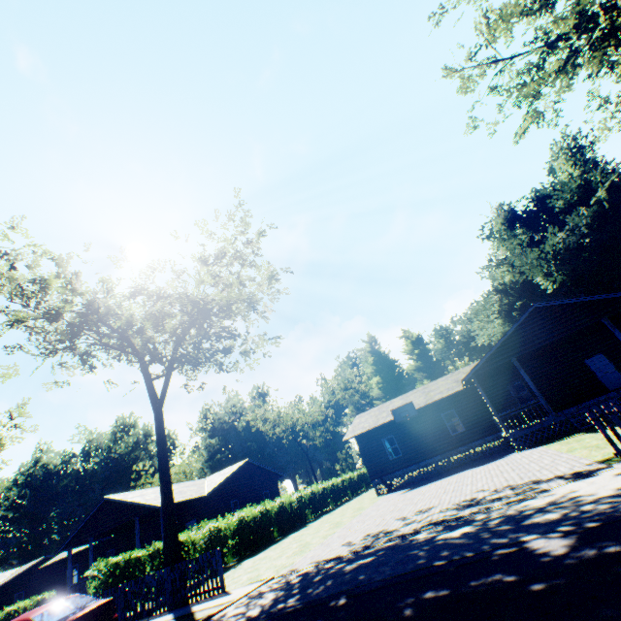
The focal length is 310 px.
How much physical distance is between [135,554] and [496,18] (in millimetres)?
31639

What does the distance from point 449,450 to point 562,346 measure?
1062 centimetres

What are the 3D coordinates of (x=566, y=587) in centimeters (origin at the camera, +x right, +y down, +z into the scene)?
(286, 310, 347)

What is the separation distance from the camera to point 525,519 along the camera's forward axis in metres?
6.01

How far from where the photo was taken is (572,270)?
27.9 meters

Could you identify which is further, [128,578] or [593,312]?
[593,312]

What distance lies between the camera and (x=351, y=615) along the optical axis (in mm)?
4918

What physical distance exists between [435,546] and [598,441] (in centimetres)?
906

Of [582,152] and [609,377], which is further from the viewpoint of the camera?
[582,152]

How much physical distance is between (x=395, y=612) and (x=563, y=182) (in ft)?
127

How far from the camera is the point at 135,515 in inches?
886

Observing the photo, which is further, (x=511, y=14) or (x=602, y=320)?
(x=602, y=320)

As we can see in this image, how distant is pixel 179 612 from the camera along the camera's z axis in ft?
31.9

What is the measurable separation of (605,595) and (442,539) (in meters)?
4.12

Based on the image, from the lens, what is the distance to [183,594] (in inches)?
428

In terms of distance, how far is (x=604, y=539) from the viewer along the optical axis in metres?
4.16

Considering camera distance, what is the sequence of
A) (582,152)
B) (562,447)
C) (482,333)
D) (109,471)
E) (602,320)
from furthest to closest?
(109,471) → (482,333) → (582,152) → (602,320) → (562,447)

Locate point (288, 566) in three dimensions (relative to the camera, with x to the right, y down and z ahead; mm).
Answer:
(-761, 8910, 10820)

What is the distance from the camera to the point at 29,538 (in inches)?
2699

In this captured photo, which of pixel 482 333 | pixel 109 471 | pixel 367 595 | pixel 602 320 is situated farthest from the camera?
pixel 109 471

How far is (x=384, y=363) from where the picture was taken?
197 feet

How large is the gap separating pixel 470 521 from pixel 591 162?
39.4m

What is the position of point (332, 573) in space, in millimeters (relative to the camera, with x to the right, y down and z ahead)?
(522, 6297, 7422)
